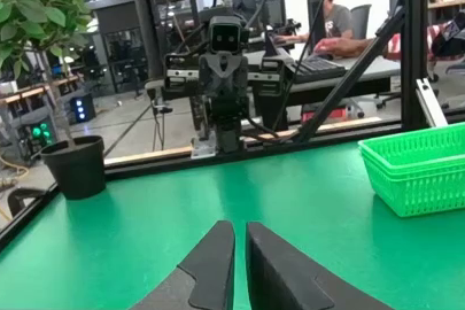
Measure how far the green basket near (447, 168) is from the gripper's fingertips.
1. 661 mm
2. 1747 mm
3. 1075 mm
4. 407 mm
4.

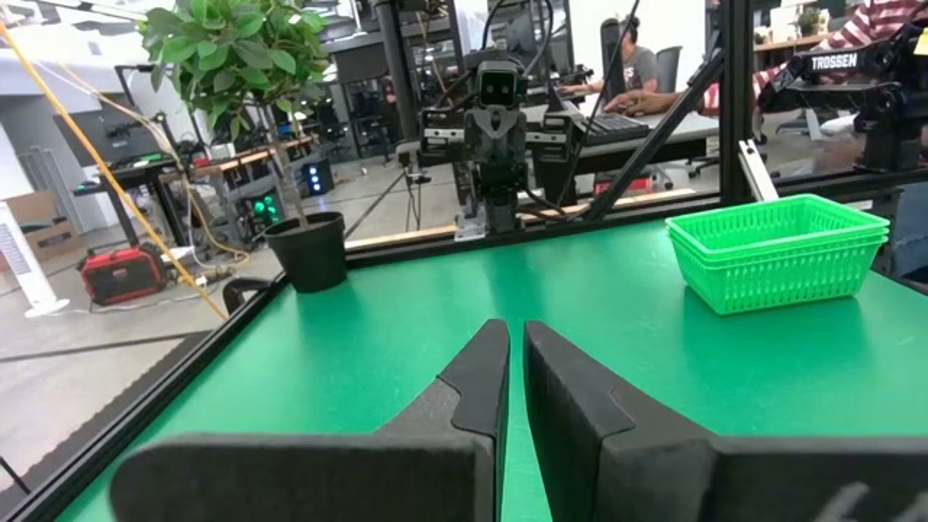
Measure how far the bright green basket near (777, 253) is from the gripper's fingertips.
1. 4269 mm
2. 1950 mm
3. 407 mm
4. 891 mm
3.

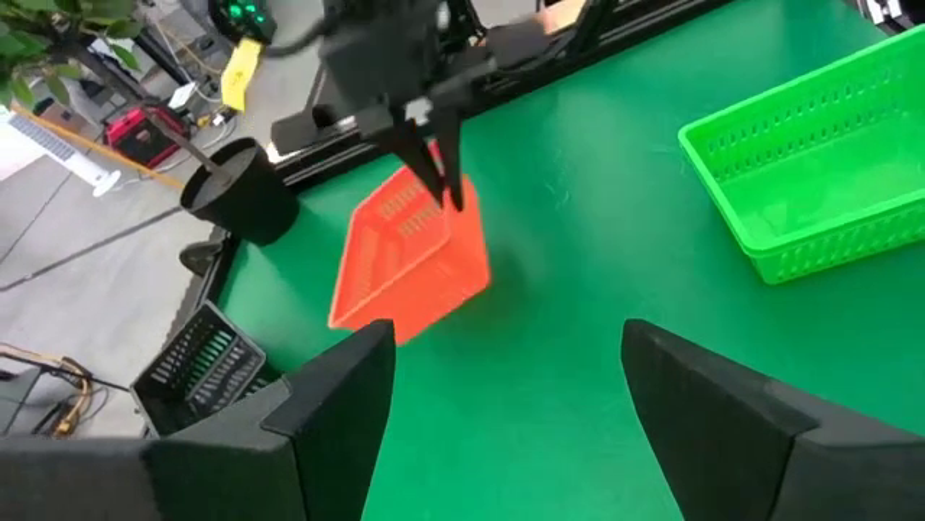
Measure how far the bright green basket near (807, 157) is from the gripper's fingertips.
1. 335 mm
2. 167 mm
1.

